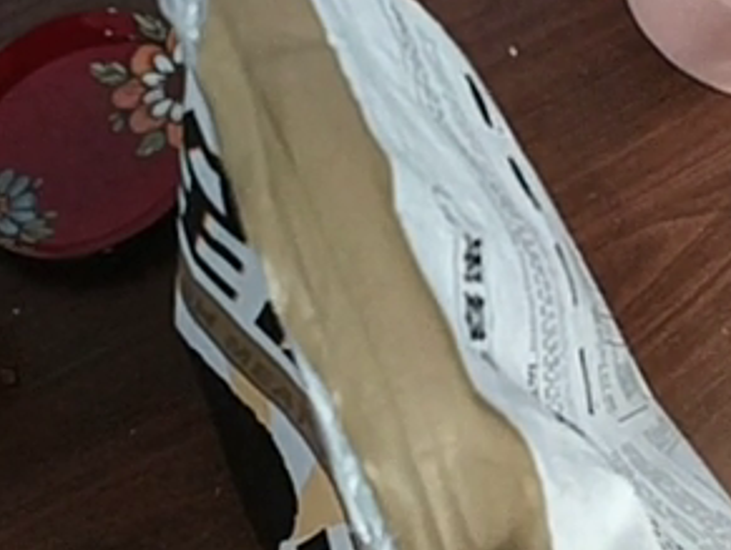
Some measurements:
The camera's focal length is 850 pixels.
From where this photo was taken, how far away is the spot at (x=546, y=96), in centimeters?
46.0 cm
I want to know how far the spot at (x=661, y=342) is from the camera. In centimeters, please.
40.8 cm
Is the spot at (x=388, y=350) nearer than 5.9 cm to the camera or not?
nope
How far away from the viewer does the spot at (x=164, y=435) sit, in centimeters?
39.1 cm
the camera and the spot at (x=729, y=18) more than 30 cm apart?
yep
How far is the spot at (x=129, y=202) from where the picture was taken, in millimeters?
426 mm
